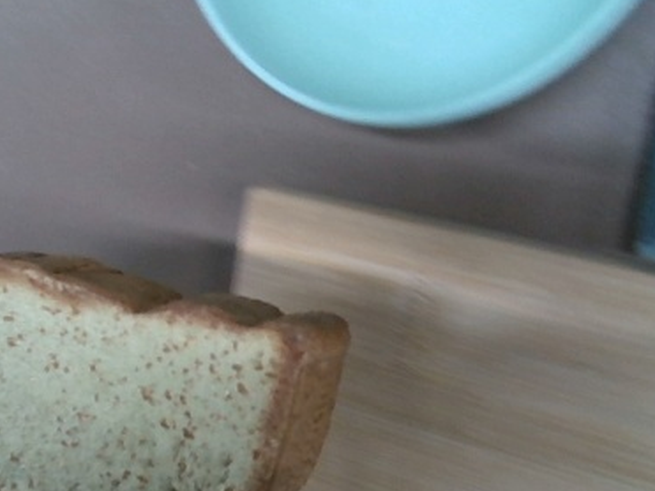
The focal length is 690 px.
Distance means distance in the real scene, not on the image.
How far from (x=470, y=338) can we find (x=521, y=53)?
0.308 ft

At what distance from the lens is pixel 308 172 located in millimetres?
257

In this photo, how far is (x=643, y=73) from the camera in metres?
0.22

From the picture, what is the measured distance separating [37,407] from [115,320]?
3.3 cm

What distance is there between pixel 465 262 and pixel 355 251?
3.8 centimetres

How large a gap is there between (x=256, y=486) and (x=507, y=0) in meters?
0.15

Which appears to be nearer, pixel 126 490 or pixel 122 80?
pixel 126 490

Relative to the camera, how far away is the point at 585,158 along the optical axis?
0.736 ft

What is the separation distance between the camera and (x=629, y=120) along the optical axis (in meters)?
0.22

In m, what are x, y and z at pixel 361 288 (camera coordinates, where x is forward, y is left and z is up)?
(0.246, -0.012, -0.016)

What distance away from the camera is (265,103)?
258 mm

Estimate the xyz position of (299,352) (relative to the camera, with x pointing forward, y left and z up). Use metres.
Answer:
(0.132, 0.006, -0.021)

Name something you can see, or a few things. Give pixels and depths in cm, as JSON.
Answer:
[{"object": "plain brown bread slice", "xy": [80, 433], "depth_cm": 15.0}]

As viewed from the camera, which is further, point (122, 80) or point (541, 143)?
point (122, 80)

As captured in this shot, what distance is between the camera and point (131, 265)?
0.29m

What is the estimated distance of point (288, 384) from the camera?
13.1 cm

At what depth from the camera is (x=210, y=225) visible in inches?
10.80

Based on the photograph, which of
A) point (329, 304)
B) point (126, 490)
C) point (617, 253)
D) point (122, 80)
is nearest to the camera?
point (126, 490)
